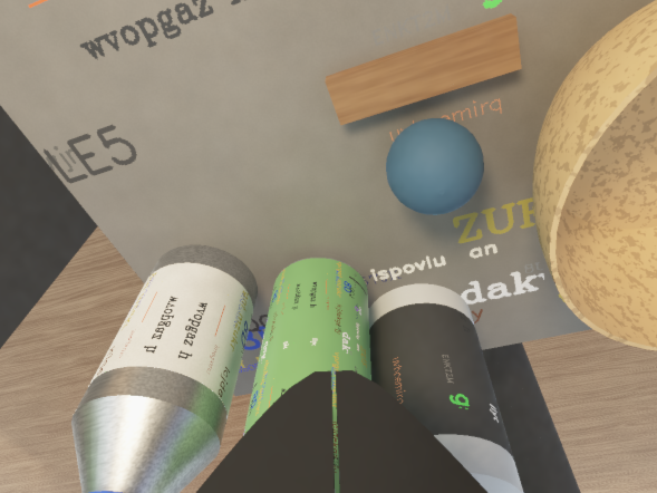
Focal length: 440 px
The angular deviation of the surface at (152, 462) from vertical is 33 degrees.
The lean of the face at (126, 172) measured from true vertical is 90 degrees.
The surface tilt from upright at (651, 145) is 90 degrees.
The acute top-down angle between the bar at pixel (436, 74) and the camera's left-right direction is 20 degrees.
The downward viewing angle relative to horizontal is 51 degrees.
